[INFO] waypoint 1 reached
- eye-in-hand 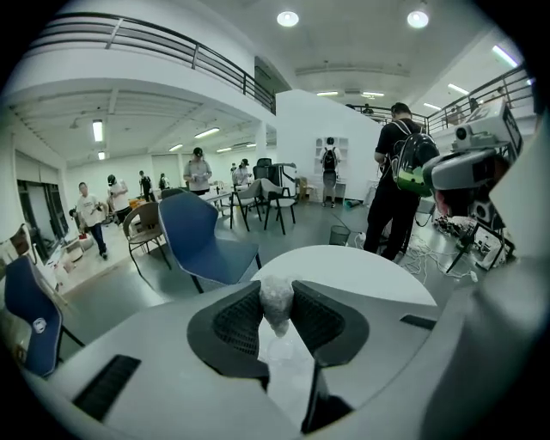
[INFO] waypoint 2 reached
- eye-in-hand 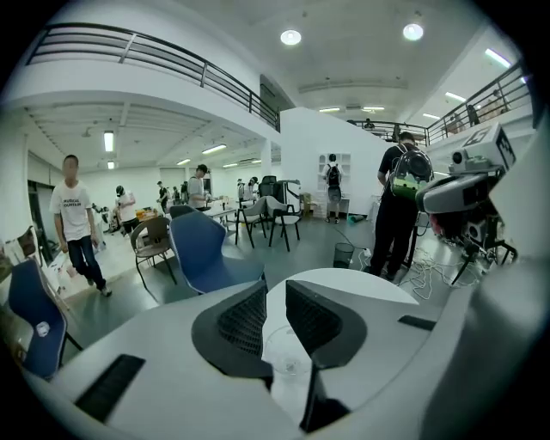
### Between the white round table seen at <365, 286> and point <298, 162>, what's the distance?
4.73 m

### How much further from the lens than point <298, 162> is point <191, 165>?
1.94 m

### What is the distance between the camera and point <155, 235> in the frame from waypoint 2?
1.40 m

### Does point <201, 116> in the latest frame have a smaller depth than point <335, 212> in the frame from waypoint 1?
yes

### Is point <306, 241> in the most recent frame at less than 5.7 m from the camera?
yes

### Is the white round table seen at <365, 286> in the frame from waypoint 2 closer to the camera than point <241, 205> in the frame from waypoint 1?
yes

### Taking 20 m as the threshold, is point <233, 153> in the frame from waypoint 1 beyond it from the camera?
no

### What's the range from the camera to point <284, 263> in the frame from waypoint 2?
1.82 m

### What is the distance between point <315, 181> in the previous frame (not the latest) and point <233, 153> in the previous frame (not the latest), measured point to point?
5.85 m

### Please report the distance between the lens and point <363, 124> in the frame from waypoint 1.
3.13 m

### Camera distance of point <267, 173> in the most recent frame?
4.25 m

